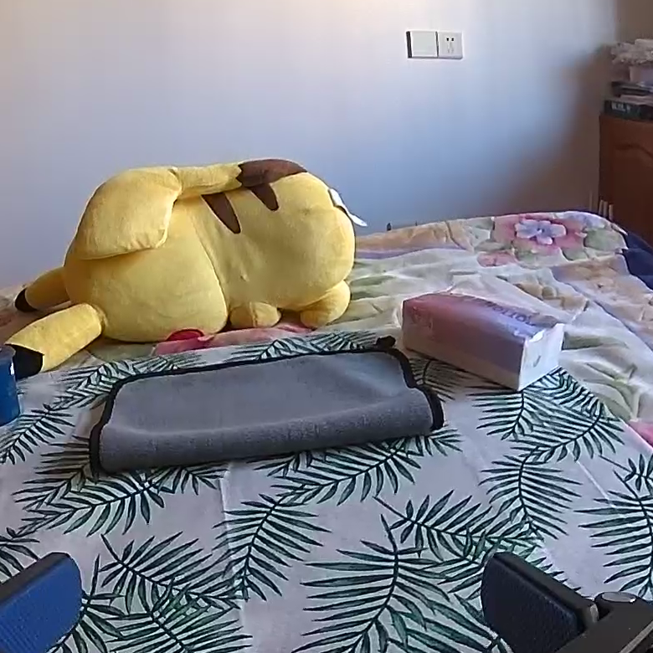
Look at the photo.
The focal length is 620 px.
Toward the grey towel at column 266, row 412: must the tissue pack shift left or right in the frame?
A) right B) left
B
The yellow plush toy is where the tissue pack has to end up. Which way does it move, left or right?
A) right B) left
B
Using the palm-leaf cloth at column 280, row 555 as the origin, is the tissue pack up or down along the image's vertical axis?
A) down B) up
B
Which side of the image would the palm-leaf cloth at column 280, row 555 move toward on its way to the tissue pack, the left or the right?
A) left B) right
B
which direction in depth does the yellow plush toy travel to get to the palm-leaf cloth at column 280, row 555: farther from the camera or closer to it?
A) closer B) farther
A
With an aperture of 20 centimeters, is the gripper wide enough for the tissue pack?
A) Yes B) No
A
